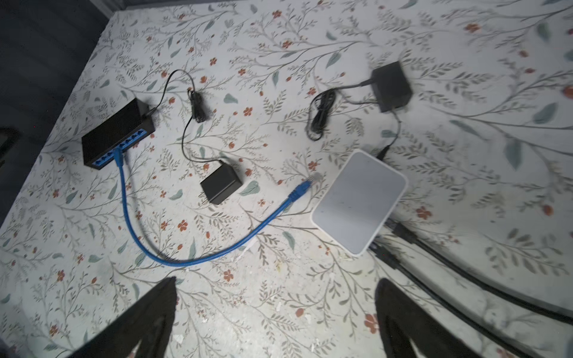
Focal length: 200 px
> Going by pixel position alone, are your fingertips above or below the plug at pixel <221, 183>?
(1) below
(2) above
(1) below
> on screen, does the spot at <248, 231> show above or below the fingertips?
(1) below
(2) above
(2) above
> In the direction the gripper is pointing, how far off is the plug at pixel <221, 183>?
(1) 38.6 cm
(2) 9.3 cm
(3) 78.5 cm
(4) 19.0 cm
(4) 19.0 cm
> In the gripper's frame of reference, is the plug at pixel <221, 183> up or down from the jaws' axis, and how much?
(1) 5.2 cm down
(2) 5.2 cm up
(1) 5.2 cm down
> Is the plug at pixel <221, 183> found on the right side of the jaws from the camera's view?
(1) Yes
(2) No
(2) No
